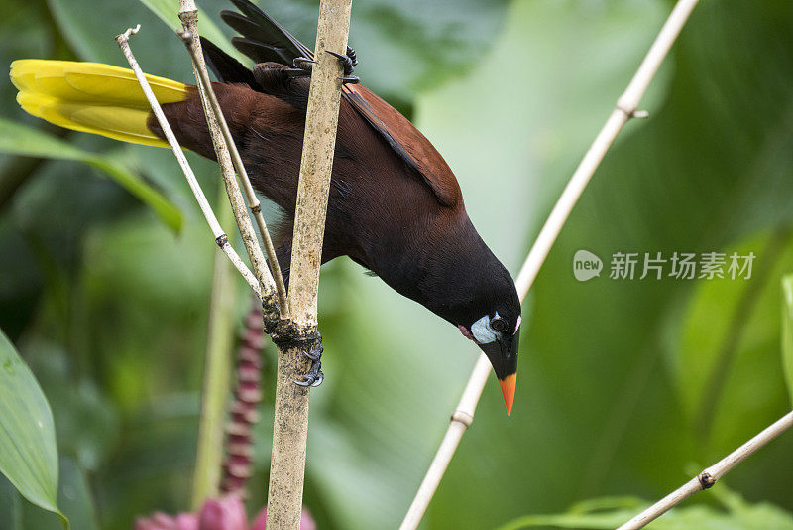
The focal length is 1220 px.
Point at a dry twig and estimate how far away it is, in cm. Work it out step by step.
Location: (185, 165)
Edge pixels: (120, 36), (261, 298)
Span in the image = √((261 - 120)² + (298 - 36)²) = 298 px
Actual span ≈ 19.0 cm
Depth = focal length × actual span / span in the image = 1220 × 19.0 / 298 = 77.8 cm
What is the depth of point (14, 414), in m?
0.84
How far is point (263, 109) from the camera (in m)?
1.01
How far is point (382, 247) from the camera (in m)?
0.96
